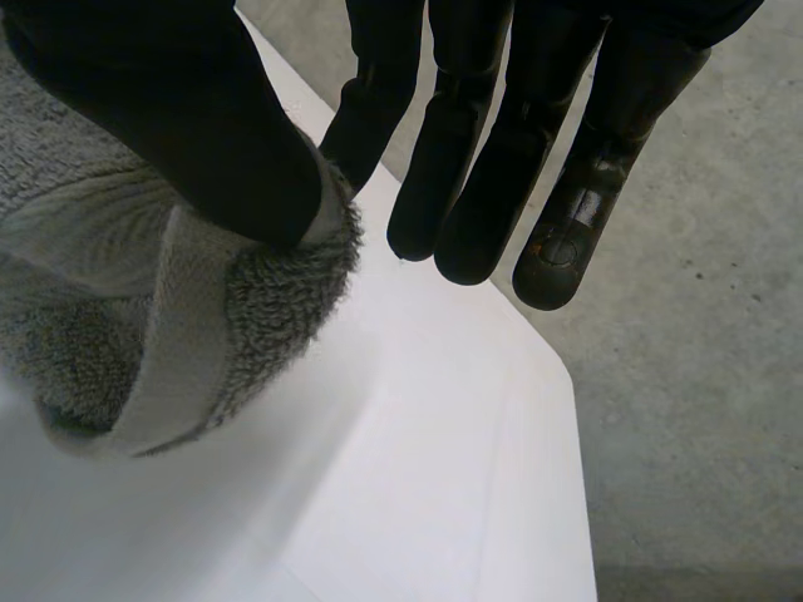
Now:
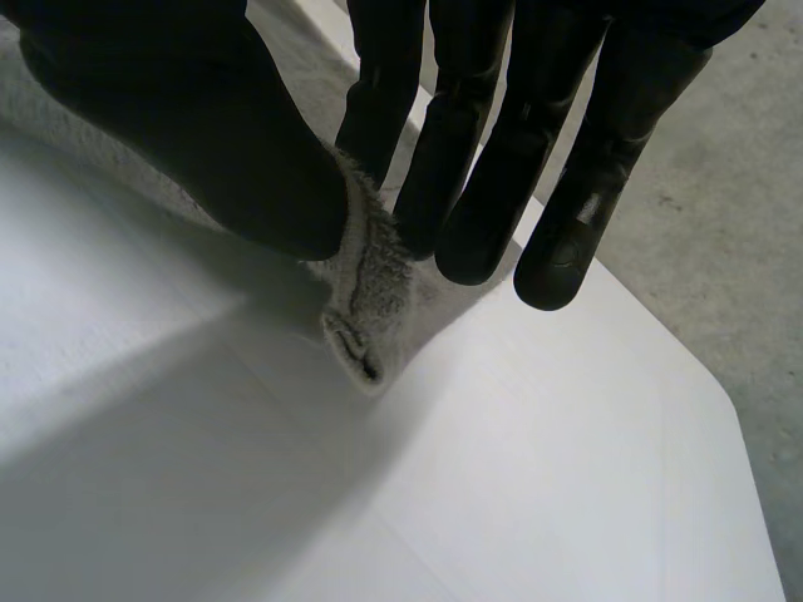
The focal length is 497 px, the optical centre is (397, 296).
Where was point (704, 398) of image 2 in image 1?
[545, 373]
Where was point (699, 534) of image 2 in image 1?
[523, 490]
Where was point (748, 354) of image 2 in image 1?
[584, 334]
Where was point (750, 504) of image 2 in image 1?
[573, 462]
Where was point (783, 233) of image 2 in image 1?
[610, 230]
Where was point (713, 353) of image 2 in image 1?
[557, 334]
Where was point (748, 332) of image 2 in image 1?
[584, 316]
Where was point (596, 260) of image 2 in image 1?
hidden
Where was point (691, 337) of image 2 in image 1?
[540, 320]
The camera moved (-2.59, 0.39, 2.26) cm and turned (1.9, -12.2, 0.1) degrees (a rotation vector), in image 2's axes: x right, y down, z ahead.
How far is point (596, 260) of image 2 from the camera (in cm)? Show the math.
In image 1: hidden, so can't triangulate
Depth by eye ≈ 64.3 cm
